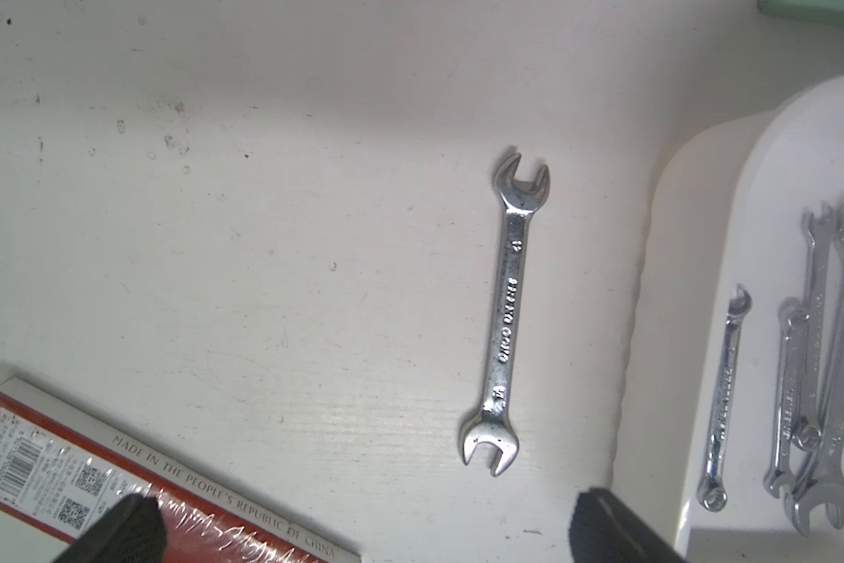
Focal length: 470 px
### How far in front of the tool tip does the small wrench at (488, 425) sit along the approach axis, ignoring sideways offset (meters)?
0.113 meters

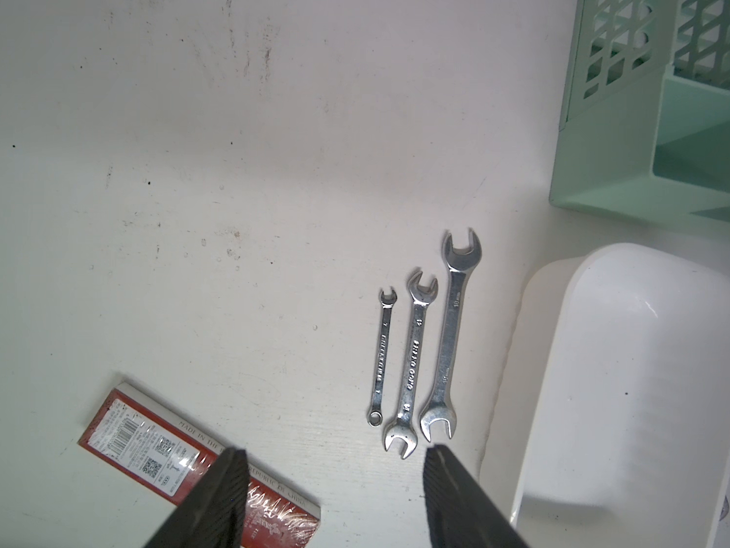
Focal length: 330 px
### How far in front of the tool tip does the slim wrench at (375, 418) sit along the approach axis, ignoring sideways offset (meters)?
0.141 meters

